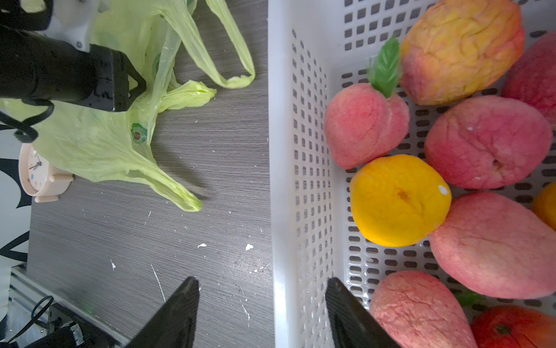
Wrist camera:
> If the yellow fruit at pixel (400, 192) tows the peach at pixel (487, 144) behind it, which way is the pair heading in the image, right or left?
left
> Filling the blank in 'the yellow fruit at pixel (400, 192) is to the ___ of the peach', which word makes it true, left or right?
left
